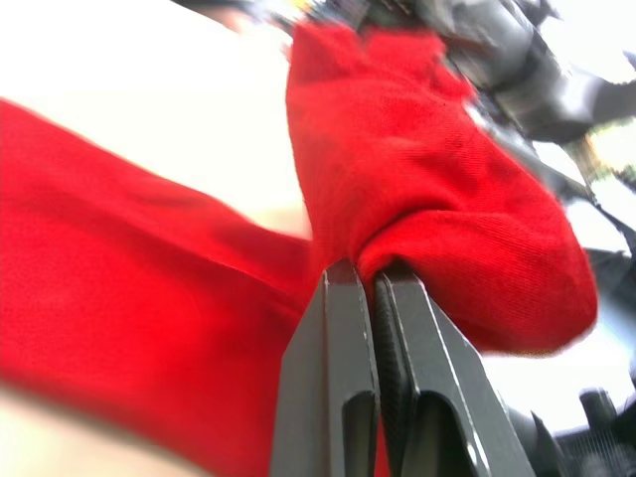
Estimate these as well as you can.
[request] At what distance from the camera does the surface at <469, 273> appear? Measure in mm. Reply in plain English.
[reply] It's roughly 83 mm from the lens.
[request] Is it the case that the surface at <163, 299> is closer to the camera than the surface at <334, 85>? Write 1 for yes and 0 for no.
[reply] 0
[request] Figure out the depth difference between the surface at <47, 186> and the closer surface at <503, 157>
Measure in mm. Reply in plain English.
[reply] Close to 78 mm.
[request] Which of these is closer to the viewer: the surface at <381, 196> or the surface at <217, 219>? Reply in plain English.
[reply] Going with the surface at <381, 196>.
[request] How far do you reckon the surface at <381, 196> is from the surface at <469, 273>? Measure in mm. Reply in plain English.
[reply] 27 mm or so.
